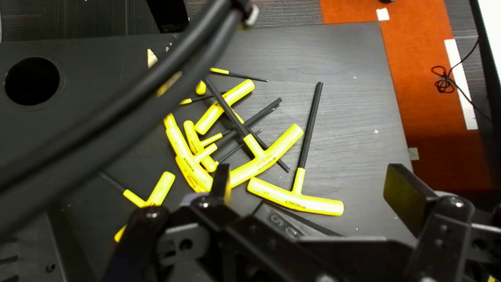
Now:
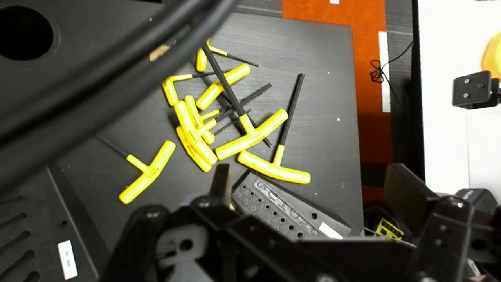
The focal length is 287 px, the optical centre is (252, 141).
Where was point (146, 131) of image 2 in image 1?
[145, 163]
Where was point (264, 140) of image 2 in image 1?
[279, 164]
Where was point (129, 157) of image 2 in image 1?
[126, 192]
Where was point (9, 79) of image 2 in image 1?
[21, 123]
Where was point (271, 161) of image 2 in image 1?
[290, 189]
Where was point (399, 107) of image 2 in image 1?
[489, 123]
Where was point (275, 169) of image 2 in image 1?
[294, 198]
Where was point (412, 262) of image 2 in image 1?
on the gripper
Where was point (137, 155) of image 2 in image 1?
[136, 190]
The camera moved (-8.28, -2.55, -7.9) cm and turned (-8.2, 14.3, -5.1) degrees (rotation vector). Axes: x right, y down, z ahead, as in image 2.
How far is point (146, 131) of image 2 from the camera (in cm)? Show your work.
Same point in image 1: (145, 163)
Lens distortion: small
Without the rotation = (145, 163) rotated by (8.2, -14.3, 5.1) degrees = (53, 107)
Shift in x = 53 − 146 = -93 px
Pixels from centre = 53 − 252 = -199 px
Depth = (focal length × move right − pixels from centre × move ahead) / shift = (287 × (-8.28) − (-199) × (-7.9)) / (-93) = (-2376.36 − 1572.1) / (-93) = -3948.46 / (-93) = 42.5 cm
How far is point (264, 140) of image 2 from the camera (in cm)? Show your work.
Same point in image 1: (279, 164)
Lens distortion: small
Without the rotation = (279, 164) rotated by (8.2, -14.3, 5.1) degrees = (207, 122)
Shift in x = 207 − 264 = -57 px
Pixels from centre = 207 − 252 = -45 px
Depth = (focal length × move right − pixels from centre × move ahead) / shift = (287 × (-8.28) − (-45) × (-7.9)) / (-57) = (-2376.36 − 355.5) / (-57) = -2731.86 / (-57) = 47.9 cm
